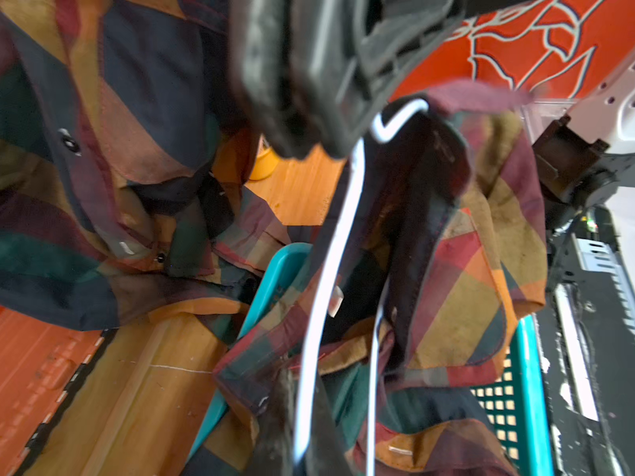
proximity winner the spot at (529, 60) vs the spot at (444, 300): The spot at (444, 300)
direct distance the spot at (97, 314)–the spot at (74, 41): 9.8 inches
viewer distance to the spot at (235, 352): 9.4 inches
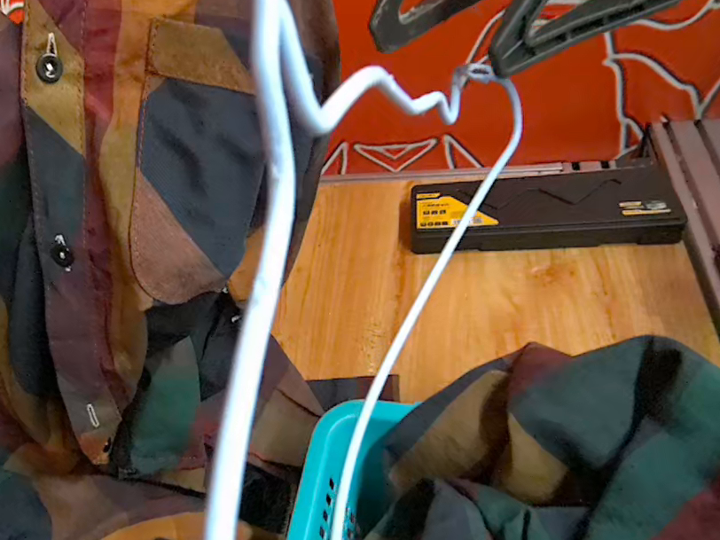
proximity winner the spot at (481, 512) vs the black case at pixel (548, 215): The spot at (481, 512)
direct distance the black case at pixel (548, 215)–the spot at (481, 512): 15.2 inches
viewer distance to the spot at (395, 186): 30.7 inches
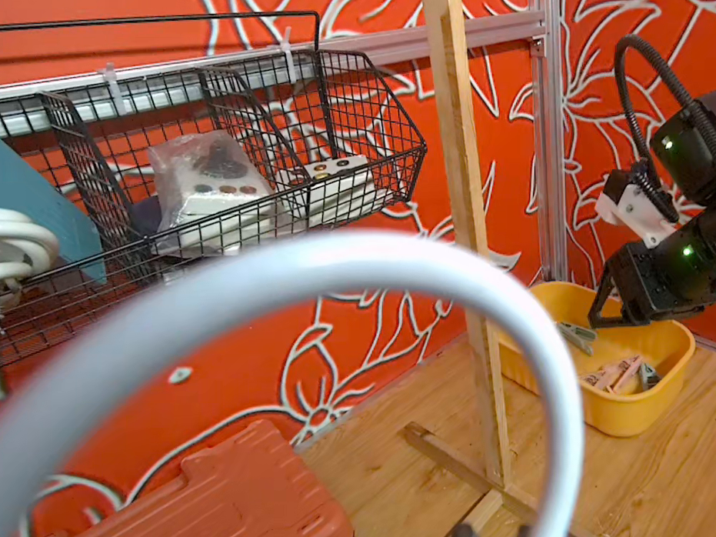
proximity winner the spot at (497, 473) vs the spot at (545, 50): The spot at (497, 473)
direct distance the spot at (8, 25)–the spot at (178, 291): 17.6 inches
viewer distance to the spot at (348, 206): 18.6 inches
